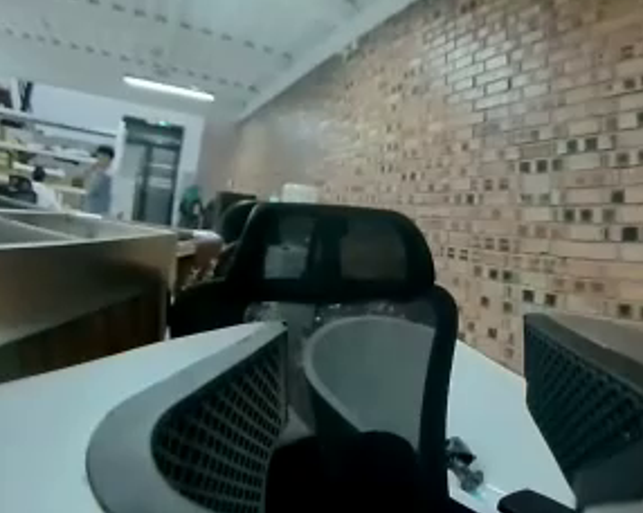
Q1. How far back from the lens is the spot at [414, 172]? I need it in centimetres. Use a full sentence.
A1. Measured from the camera, the spot at [414, 172] is 171 cm away.

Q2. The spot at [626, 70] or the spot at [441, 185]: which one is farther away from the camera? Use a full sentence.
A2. For the spot at [626, 70] versus the spot at [441, 185], the deeper object is the spot at [441, 185].

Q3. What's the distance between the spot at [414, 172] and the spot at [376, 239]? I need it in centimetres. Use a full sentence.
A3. In the real scene, the spot at [414, 172] and the spot at [376, 239] are separated by 121 cm, point to point.

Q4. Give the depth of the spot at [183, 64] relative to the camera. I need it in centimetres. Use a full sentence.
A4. The depth of the spot at [183, 64] is 436 cm.

